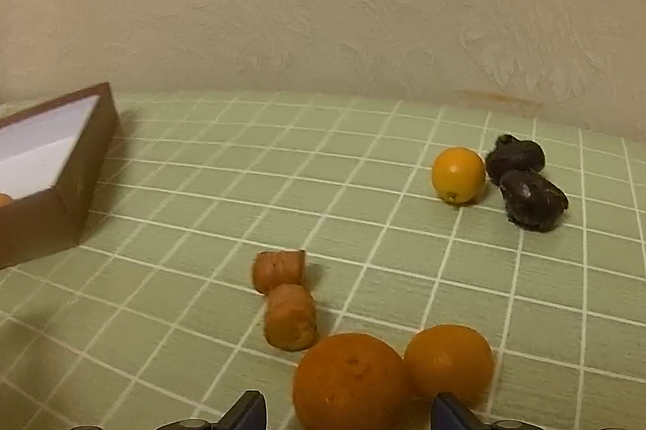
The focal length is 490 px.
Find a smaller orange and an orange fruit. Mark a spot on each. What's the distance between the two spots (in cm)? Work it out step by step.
Smaller orange: pixel (458, 170), depth ≈ 26.6 cm
Orange fruit: pixel (350, 386), depth ≈ 15.5 cm
Gap in the image plane ≈ 11.7 cm
Depth gap = 26.6 - 15.5 = 11.1 cm
Distance = √(gap in the image plane² + depth gap²) = √(11.7² + 11.1²) = 16.1 cm
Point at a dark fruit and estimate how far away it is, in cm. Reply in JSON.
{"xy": [534, 202], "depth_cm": 24.8}
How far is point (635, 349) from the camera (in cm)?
19.8
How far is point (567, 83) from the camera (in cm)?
35.1
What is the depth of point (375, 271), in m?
0.246
